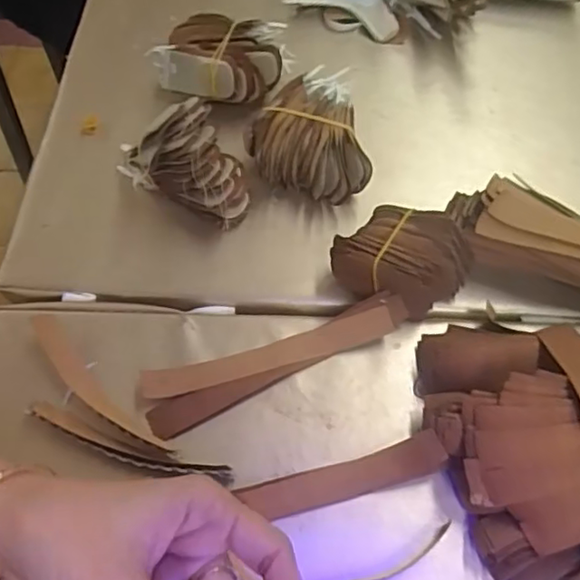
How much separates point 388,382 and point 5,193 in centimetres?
117.4

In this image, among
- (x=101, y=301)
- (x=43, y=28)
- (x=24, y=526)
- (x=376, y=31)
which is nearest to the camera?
(x=24, y=526)

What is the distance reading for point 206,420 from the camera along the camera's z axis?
387 millimetres

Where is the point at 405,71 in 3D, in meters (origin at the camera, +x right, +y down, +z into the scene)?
(0.100, -0.189, 0.524)

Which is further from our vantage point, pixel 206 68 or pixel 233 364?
pixel 206 68

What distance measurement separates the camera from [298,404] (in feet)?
1.282

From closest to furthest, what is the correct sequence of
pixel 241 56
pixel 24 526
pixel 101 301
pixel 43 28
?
pixel 24 526, pixel 101 301, pixel 241 56, pixel 43 28

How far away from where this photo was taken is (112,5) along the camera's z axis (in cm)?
57.5

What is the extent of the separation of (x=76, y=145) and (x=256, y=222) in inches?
6.64

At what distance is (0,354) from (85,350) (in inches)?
2.31

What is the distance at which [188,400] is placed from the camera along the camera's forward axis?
39.2 cm

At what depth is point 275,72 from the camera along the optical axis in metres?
0.492

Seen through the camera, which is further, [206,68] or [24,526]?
[206,68]

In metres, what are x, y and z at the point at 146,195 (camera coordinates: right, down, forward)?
(-0.112, -0.074, 0.473)

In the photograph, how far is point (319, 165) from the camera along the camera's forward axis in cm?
44.2

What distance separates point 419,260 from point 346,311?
5.9 centimetres

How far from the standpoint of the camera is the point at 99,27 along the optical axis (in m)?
0.564

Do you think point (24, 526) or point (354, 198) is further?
point (354, 198)

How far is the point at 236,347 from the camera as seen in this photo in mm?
412

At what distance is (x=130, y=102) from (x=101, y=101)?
25mm

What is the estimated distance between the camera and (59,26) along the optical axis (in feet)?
2.632

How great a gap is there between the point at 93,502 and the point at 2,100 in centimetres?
99.9

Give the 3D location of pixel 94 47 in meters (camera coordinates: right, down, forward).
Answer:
(-0.178, -0.220, 0.552)
